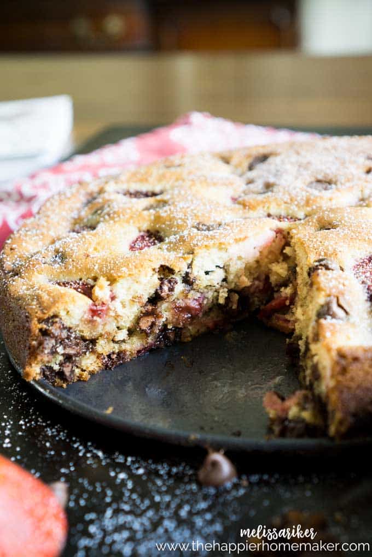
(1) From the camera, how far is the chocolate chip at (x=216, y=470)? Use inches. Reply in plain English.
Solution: 9.6 inches from the camera.
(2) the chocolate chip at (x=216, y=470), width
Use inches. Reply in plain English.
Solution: It's about 0.4 inches across.
